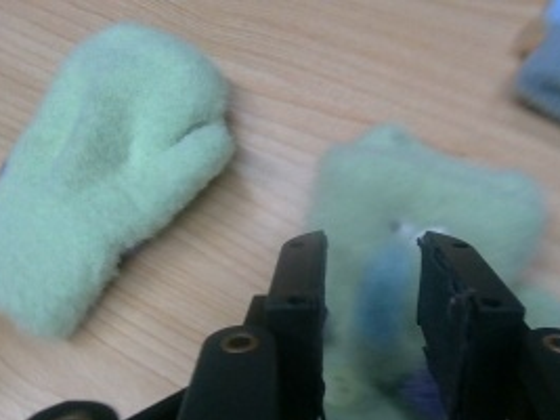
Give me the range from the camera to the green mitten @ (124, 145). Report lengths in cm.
15.1 cm
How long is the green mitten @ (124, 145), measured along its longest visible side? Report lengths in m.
0.108 m
